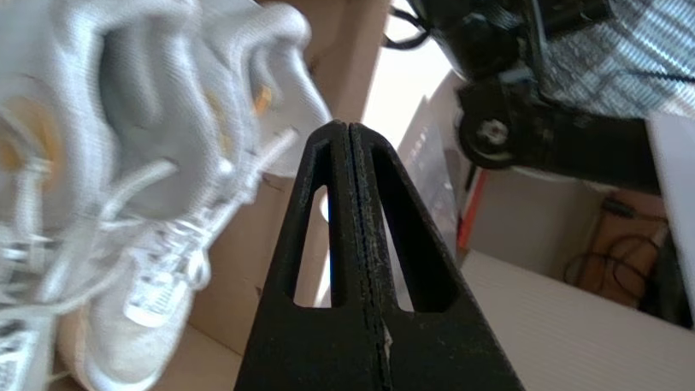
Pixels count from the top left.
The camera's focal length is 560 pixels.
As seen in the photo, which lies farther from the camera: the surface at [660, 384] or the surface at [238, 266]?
the surface at [660, 384]
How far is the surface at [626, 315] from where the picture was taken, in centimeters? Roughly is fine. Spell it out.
eighty-two centimetres
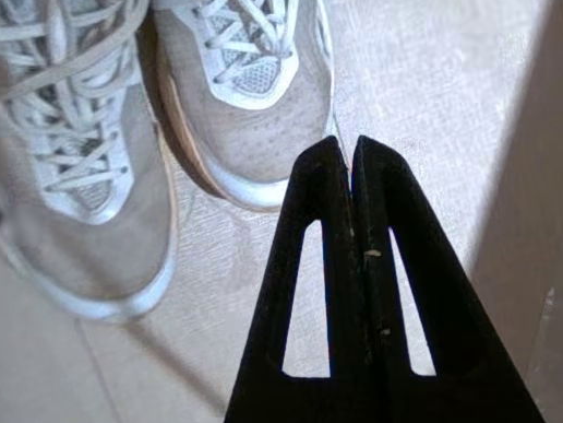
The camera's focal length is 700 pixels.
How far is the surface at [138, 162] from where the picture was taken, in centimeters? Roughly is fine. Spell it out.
forty-two centimetres
